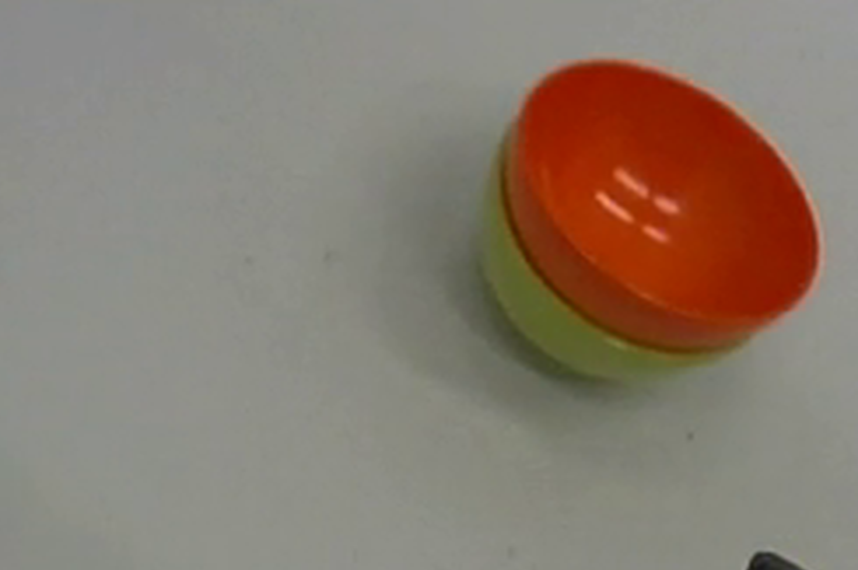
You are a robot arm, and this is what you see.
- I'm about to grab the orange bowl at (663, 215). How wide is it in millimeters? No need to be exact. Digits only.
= 111
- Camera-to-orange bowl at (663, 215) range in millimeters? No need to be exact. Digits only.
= 487
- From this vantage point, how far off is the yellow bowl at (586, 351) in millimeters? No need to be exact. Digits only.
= 453
